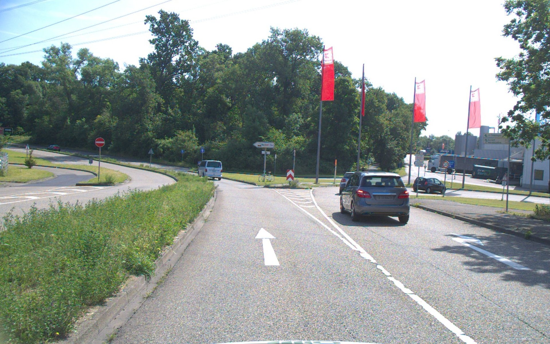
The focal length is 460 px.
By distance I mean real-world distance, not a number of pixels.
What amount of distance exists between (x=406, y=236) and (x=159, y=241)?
22.2 feet

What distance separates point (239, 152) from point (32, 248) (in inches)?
2852

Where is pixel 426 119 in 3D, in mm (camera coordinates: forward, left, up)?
(51323, -16353, 5225)

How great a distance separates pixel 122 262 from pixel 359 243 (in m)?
5.54

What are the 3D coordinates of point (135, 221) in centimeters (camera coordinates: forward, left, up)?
(843, 262, -90)

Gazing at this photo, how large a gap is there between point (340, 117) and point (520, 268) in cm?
7120

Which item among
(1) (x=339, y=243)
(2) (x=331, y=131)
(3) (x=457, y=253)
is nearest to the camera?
(3) (x=457, y=253)

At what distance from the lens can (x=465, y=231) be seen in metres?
12.7

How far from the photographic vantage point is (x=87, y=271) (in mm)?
4574

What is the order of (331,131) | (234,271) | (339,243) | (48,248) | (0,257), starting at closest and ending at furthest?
(0,257)
(48,248)
(234,271)
(339,243)
(331,131)

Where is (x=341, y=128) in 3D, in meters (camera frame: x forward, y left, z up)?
(75.81, -10.22, 6.40)

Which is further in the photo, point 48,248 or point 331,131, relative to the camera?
point 331,131

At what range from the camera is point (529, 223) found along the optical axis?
14216mm

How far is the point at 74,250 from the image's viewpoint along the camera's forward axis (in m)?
4.71

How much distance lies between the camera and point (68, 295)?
4.01 metres

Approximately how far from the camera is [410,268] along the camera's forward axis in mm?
7528

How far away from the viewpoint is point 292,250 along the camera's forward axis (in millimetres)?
8955

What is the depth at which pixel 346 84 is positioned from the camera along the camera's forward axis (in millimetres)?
75932

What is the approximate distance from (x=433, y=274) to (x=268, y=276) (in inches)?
98.9

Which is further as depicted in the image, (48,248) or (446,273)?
(446,273)

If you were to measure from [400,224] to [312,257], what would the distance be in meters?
6.73

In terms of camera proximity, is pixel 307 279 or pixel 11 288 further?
pixel 307 279

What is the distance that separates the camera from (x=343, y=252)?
894 cm
